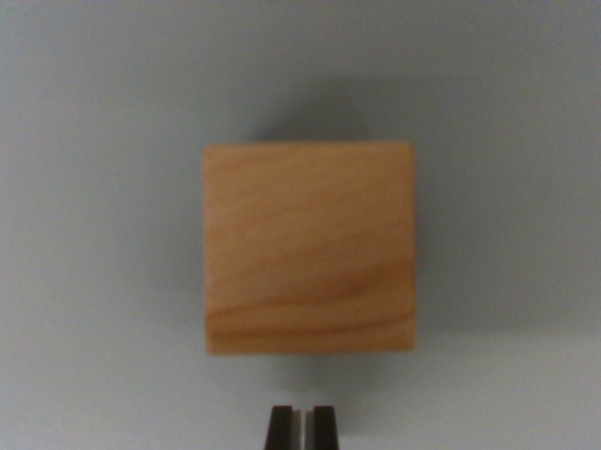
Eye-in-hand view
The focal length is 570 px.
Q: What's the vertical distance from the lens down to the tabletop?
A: Around 15.7 cm.
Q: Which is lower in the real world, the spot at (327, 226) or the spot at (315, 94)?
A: The spot at (315, 94).
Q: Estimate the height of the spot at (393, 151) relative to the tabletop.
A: Around 4.2 cm.
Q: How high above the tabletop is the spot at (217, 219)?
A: Around 4.1 cm.
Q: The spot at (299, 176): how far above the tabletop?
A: Around 4.1 cm.
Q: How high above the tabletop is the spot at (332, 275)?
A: Around 4.2 cm.
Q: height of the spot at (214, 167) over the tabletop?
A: Around 4.1 cm.
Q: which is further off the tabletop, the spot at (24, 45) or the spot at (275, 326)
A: The spot at (275, 326).
